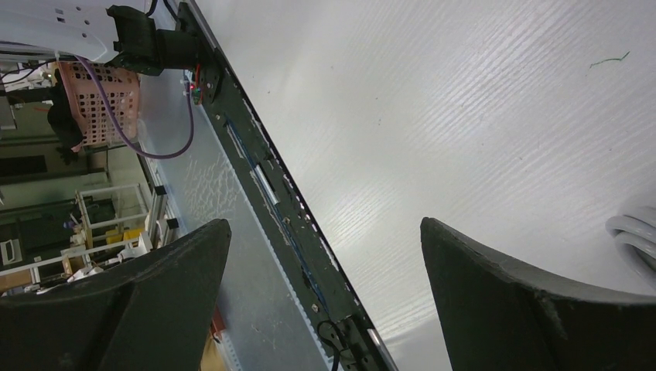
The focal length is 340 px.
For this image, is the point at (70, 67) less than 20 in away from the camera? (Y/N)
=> N
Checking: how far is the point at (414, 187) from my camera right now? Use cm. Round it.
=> Looking through the camera, the point at (414, 187) is about 30 cm away.
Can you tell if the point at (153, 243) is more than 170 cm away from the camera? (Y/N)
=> N
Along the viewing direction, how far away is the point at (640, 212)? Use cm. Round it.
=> The estimated depth of the point at (640, 212) from the camera is 19 cm.
